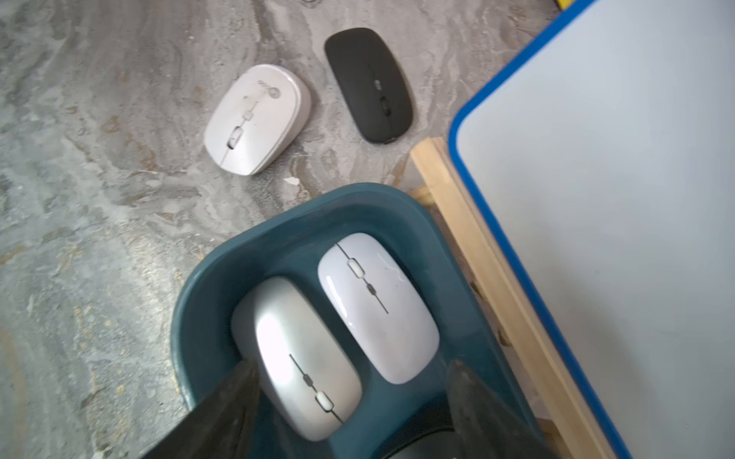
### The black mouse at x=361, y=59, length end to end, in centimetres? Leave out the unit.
11.2

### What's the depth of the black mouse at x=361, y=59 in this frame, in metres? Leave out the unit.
0.239

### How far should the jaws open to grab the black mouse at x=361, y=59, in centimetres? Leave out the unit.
5.6

